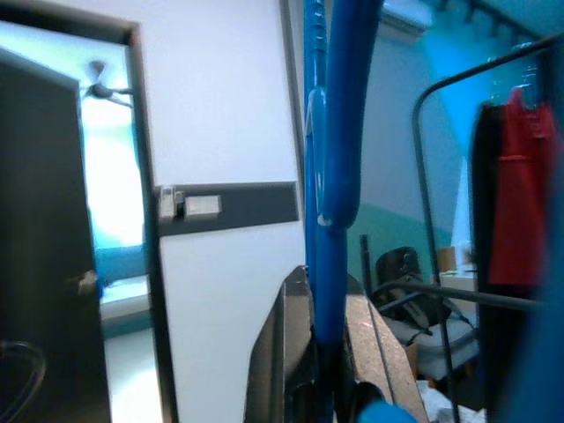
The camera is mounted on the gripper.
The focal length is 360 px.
Prompt: How much distance separates the camera from the point at [299, 325] in cm?
Response: 7.2 centimetres

Prompt: Please report the distance between the lens and the point at [293, 382]. I need it in cm.
Response: 6.3 centimetres

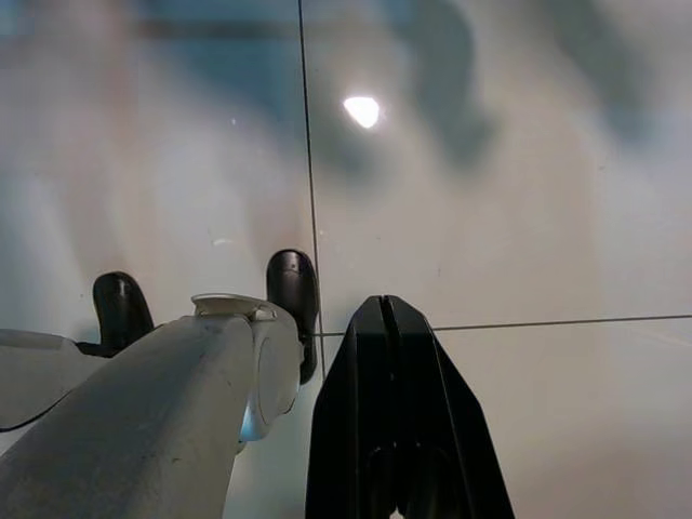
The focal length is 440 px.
Prompt: How much distance separates the camera from the tiled floor at [519, 195] in cm?
Response: 63.2 centimetres

Prompt: Please report the distance between the lens and the point at [295, 22]. I need it in cm.
Response: 59.3 centimetres

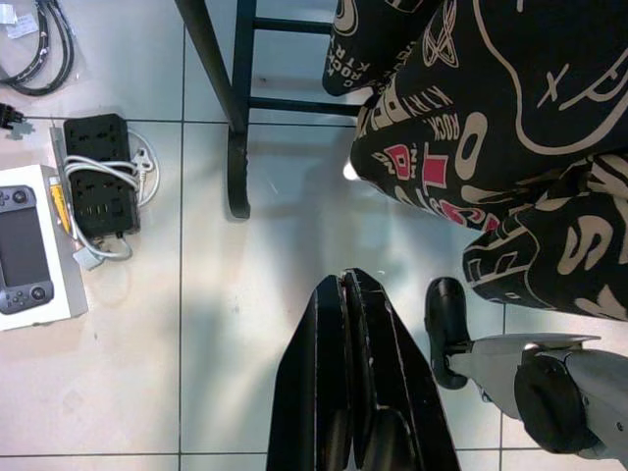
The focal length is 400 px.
Prompt: How much distance separates the camera from the point at [200, 150] in cm?
Response: 68.0 centimetres

Prompt: Please report the distance between the lens and the power strip at [98, 171]. I need it in cm.
Response: 62.0 centimetres

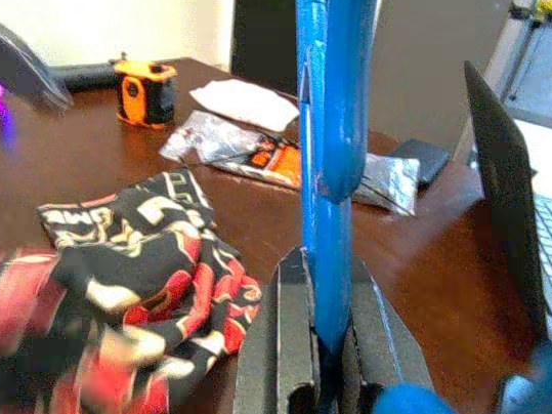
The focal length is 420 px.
Prompt: How much distance separates the camera from the point at [213, 288] in cm?
Response: 31.2 centimetres

Prompt: Please report the distance between the lens and the point at [377, 187]. I need it in cm.
Response: 49.5 centimetres

